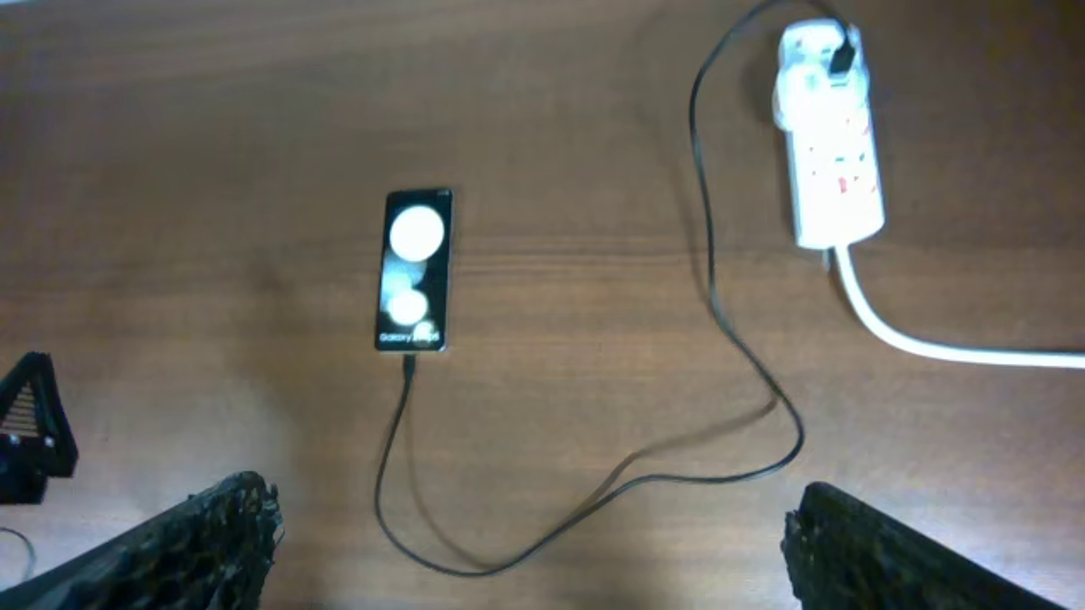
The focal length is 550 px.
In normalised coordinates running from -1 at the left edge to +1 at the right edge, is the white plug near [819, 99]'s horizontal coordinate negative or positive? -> positive
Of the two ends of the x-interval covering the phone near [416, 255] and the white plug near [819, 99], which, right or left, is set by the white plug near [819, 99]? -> right
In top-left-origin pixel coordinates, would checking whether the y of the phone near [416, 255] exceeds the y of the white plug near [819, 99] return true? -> yes
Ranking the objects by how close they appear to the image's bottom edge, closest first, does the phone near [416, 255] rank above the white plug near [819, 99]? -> yes
